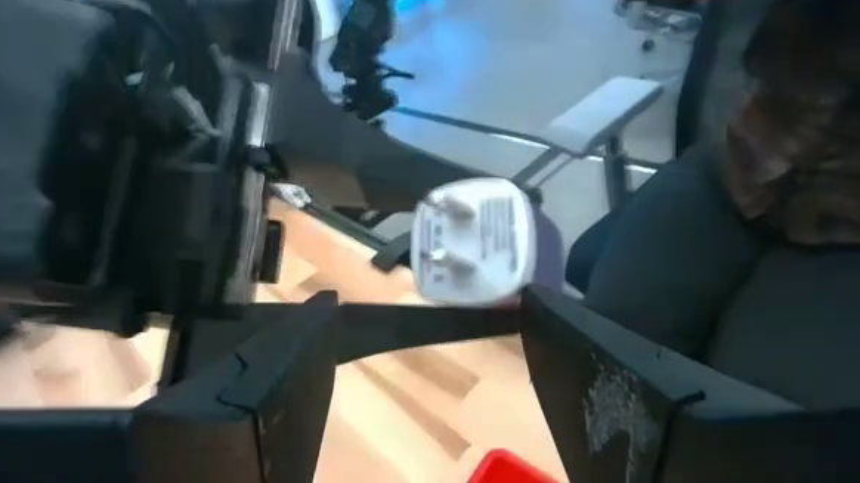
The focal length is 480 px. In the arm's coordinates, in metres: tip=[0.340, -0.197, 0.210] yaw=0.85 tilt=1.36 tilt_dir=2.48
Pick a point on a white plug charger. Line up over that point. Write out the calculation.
White plug charger: pixel (473, 253)
Going straight down, the gripper lands at: (447, 349)
Gap right in the picture: about 0.012 m
Gap up in the picture: about 0.008 m
Picture right, in the arm's axes = (cos(yaw), sin(yaw)) = (cos(0.85), sin(0.85)) = (0.660, 0.751)
Picture up, in the arm's axes = (-sin(yaw), cos(yaw)) = (-0.751, 0.660)
Move = gap right * picture right + gap up * picture up = 0.012 * (0.660, 0.751) + 0.008 * (-0.751, 0.660) = (0.002, 0.014) m
Goal = tip + move = (0.340, -0.197) + (0.002, 0.014) = (0.342, -0.183) m
Length of the move = sqrt(0.002^2 + 0.014^2) = 0.014 m
Already lined up (within 0.02 m)? 0.014 < 0.02, so yes
